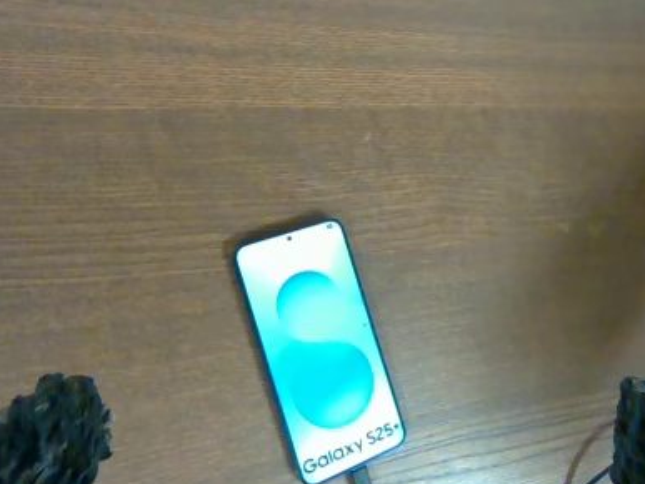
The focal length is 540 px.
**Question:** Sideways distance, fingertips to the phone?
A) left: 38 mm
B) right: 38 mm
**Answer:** A

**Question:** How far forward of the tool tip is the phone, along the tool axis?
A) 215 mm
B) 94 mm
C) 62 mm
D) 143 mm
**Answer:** A

